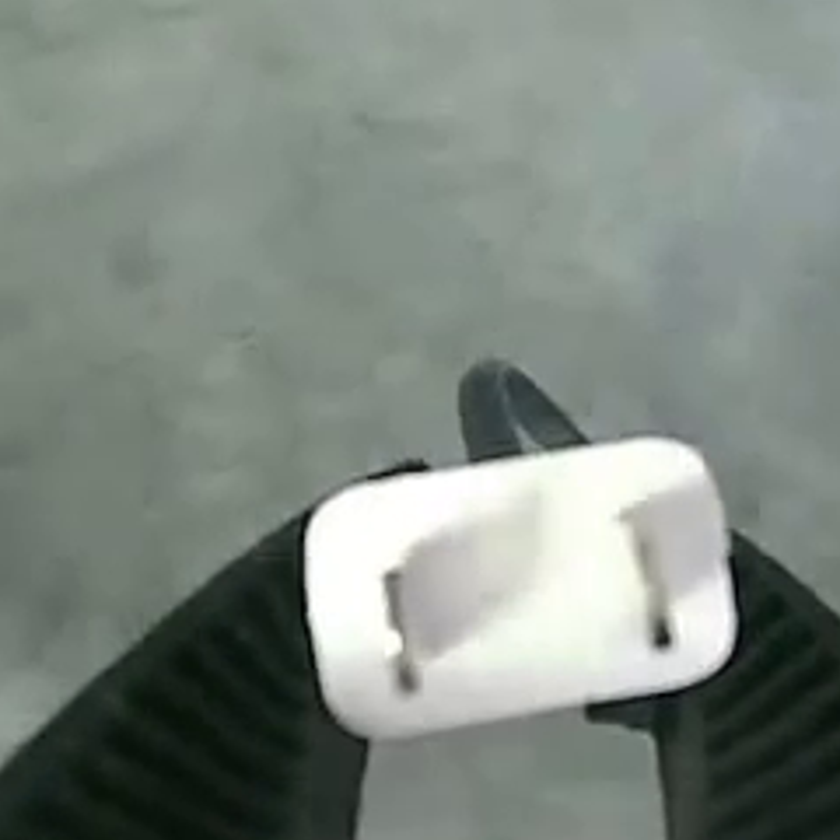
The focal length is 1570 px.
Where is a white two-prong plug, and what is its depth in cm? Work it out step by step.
Position in the image: (547, 582)
Edge pixels: (308, 621), (726, 554)
Size in pixels = sqrt((726 - 308)^2 + (621 - 554)^2) = 423 px
True size ≈ 2.8 cm
Depth = focal length * true size / size in pixels = 1570 * 2.8 / 423 = 10.4 cm
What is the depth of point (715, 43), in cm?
23.0
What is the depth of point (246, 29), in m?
0.220
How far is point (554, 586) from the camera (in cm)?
10.7
